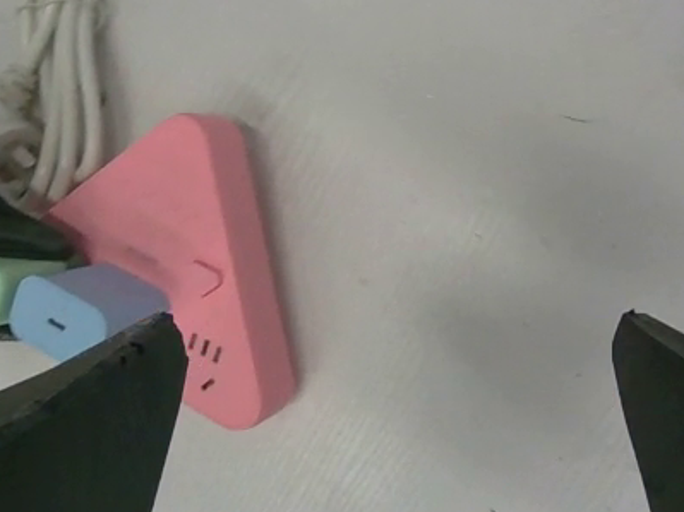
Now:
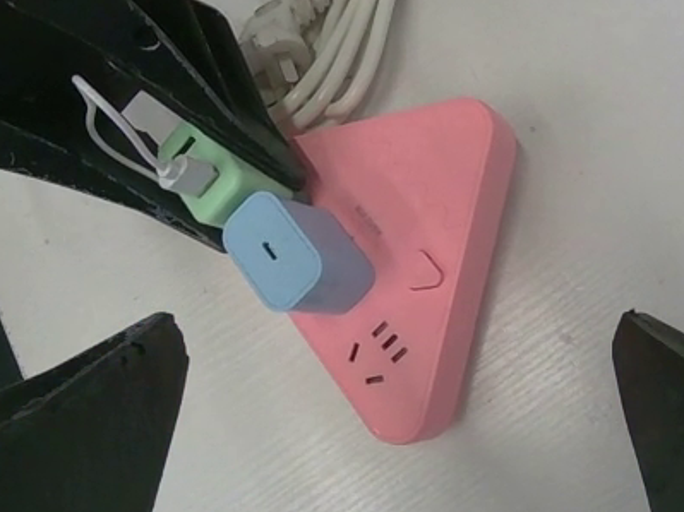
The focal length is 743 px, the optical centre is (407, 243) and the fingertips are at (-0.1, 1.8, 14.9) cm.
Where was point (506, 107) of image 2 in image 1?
[227, 104]
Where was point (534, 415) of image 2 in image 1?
[362, 356]
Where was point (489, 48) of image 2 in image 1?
[197, 59]
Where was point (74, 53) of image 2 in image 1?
out of view
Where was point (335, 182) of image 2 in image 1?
[100, 235]
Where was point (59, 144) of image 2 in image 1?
out of view
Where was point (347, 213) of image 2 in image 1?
[122, 256]
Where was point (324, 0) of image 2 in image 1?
[30, 77]
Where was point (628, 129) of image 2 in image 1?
[339, 81]
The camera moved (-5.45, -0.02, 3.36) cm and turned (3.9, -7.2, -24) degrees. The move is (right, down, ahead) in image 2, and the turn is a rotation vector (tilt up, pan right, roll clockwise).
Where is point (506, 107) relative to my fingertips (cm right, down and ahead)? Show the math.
Match in image 1: (227, 104)
Lens distortion: small
With the camera's turn undone = (227, 104) rotated by (-3.9, 7.2, 24) degrees = (382, 116)
Parallax in x = 382 - 506 = -124 px
Pixels from centre = 382 - 407 = -25 px
Depth = (focal length * move right - pixels from centre * move ahead) / parallax = (743 * (-5.45) - (-25) * 3.36) / (-124) = (-4049.35 - (-84)) / (-124) = -3965.35 / (-124) = 32.0 cm
Right of the camera = (x - centre x) * depth / focal length = (506 - 407) * 32.0 / 743 = 4.3 cm
Down from the camera = (y - centre y) * depth / focal length = (107 - 243) * 32.0 / 743 = -5.9 cm
From the fingertips = (right, down, depth) - fingertips = (4.3, -5.9, 32.0) - (-0.1, 1.8, 14.9) = (4.4, -7.7, 17.1) cm
Would closing now pinch that exact spot? no
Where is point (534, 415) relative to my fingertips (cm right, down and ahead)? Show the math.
Match in image 1: (362, 356)
Lens distortion: small
With the camera's turn undone = (362, 356) rotated by (-3.9, 7.2, 24) degrees = (400, 397)
Parallax in x = 400 - 534 = -134 px
Pixels from centre = 400 - 407 = -7 px
Depth = (focal length * move right - pixels from centre * move ahead) / parallax = (743 * (-5.45) - (-7) * 3.36) / (-134) = (-4049.35 - (-23.52)) / (-134) = -4025.83 / (-134) = 30.0 cm
Right of the camera = (x - centre x) * depth / focal length = (534 - 407) * 30.0 / 743 = 5.1 cm
Down from the camera = (y - centre y) * depth / focal length = (415 - 243) * 30.0 / 743 = 6.9 cm
From the fingertips = (right, down, depth) - fingertips = (5.1, 6.9, 30.0) - (-0.1, 1.8, 14.9) = (5.2, 5.1, 15.1) cm
Would closing now pinch that exact spot? no
